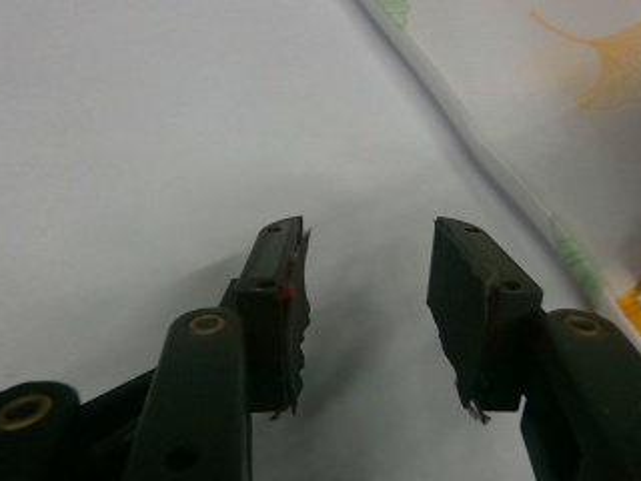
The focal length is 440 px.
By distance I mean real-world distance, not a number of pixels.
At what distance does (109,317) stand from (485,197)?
12.6 centimetres

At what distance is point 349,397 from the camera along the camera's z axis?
121mm

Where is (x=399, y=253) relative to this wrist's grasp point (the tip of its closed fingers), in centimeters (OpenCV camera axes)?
(1.4, 0.2, 2.8)

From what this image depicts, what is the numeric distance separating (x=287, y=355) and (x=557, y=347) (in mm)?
43

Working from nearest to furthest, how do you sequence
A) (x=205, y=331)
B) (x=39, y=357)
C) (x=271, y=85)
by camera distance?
1. (x=205, y=331)
2. (x=39, y=357)
3. (x=271, y=85)

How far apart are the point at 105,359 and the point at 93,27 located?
0.411 feet

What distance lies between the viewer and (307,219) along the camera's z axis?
5.58 inches

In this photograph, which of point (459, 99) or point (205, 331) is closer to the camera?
point (205, 331)

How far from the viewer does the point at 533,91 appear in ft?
0.561

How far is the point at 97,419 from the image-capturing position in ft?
0.205

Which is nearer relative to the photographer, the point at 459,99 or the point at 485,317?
the point at 485,317

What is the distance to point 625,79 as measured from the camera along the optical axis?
0.179 m

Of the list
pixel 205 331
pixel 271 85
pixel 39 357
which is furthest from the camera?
pixel 271 85

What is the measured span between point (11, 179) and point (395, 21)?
151mm

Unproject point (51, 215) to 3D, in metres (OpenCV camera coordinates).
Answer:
(-0.082, -0.008, 0.134)

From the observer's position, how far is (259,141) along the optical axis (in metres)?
0.152

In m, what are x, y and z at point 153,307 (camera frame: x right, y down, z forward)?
(-0.048, 0.019, 0.126)

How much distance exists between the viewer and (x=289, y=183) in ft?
0.480

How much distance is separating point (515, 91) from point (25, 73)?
182 mm

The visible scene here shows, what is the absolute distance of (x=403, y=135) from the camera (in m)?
0.159

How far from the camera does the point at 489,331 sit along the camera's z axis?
0.240 feet

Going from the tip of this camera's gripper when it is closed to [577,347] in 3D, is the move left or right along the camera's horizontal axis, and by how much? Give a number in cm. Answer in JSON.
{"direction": "right", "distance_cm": 2.6}

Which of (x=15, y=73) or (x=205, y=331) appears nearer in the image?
(x=205, y=331)

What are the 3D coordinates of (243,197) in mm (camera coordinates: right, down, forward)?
(-25, -14, 142)

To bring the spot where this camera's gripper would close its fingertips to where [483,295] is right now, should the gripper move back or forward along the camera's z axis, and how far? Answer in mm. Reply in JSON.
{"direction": "back", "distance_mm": 38}

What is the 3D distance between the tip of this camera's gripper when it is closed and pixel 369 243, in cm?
2.9

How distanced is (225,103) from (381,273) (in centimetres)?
8.2
